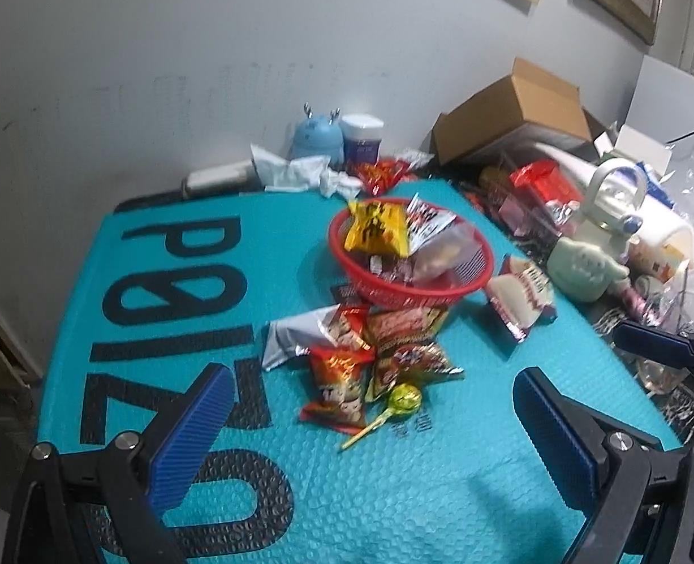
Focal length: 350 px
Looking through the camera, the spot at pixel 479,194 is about 60 cm away.
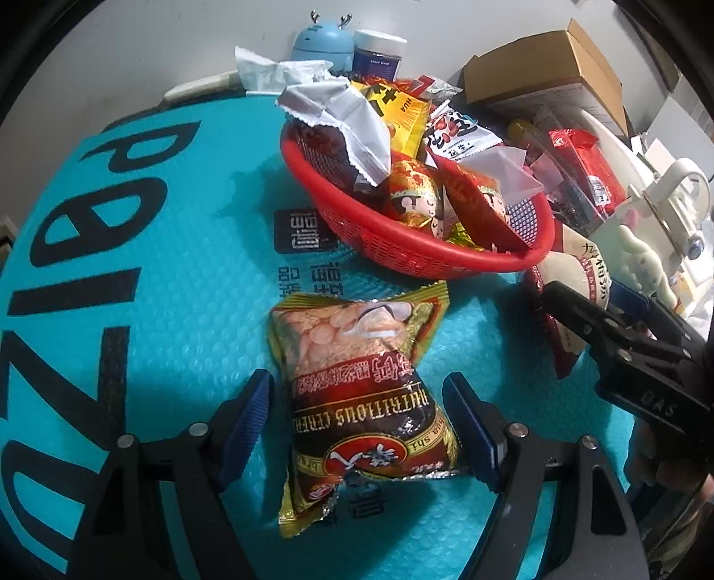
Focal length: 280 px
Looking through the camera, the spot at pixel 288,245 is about 16 cm away.
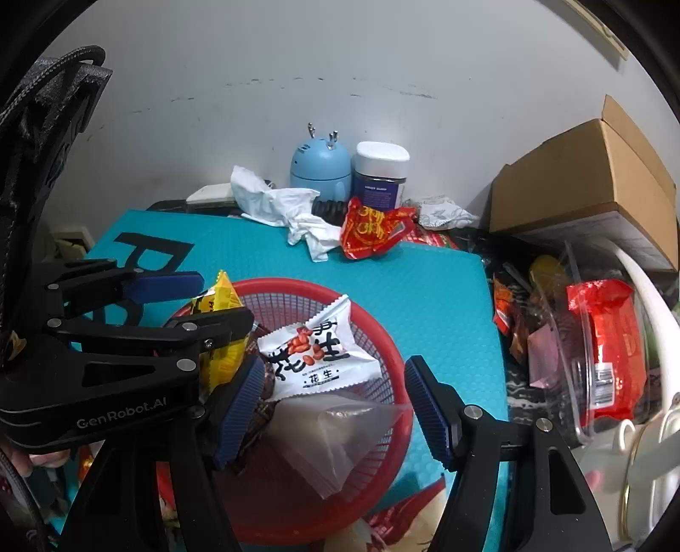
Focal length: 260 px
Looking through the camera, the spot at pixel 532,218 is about 23 cm away.
